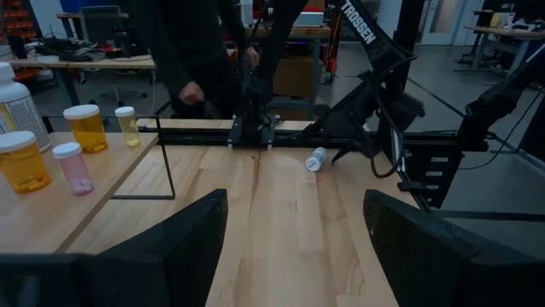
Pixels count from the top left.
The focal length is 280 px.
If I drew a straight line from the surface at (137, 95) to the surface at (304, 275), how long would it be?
Around 376.8 centimetres.
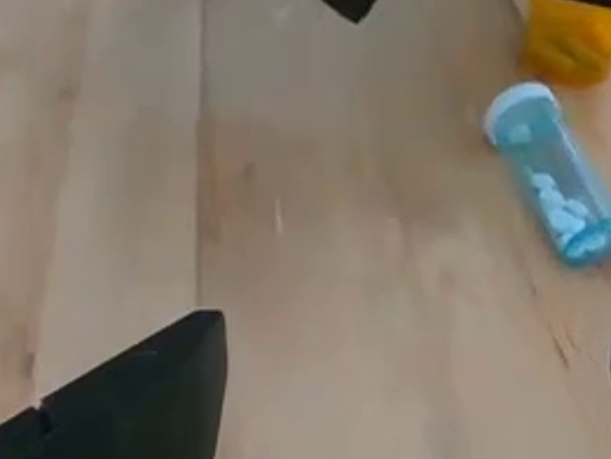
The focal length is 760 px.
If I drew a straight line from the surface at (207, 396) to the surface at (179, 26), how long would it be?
Around 25.1 centimetres.
